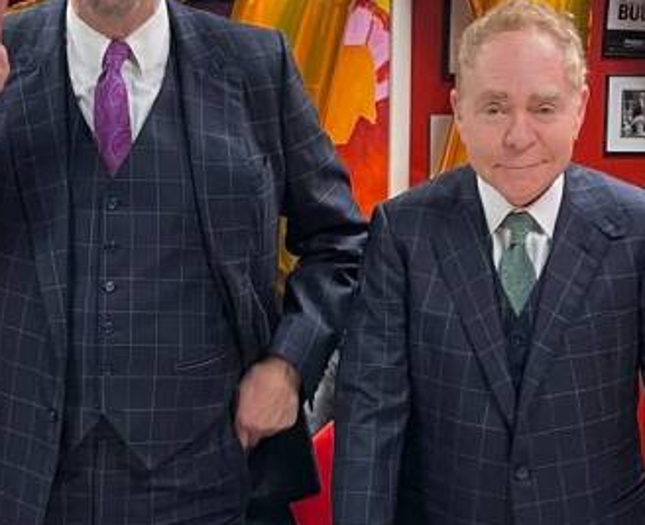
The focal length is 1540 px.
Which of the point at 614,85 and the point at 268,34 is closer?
the point at 268,34

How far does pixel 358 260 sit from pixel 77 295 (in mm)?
427

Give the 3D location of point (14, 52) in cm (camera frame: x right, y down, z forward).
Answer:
(-44, -30, 218)

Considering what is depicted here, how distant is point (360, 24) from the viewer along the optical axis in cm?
410

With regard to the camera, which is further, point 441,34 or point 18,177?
point 441,34

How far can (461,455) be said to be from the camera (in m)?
2.03

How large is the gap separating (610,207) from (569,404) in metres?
0.27

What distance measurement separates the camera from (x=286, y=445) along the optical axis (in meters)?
2.33

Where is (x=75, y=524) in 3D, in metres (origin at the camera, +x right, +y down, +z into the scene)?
(-0.34, 0.36, 2.12)

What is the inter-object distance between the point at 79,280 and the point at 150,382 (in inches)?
6.7

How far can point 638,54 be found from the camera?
4.13m

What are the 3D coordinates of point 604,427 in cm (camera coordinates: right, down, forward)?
(37, 22, 203)

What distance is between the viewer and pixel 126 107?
2.14 metres

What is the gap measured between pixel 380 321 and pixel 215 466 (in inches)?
13.1

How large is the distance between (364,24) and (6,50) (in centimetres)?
205

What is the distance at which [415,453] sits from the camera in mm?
2086

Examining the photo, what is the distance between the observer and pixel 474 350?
2.01 metres

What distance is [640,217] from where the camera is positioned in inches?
80.3

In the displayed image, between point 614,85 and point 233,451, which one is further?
point 614,85

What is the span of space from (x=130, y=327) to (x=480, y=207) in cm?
50

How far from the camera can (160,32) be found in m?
2.17
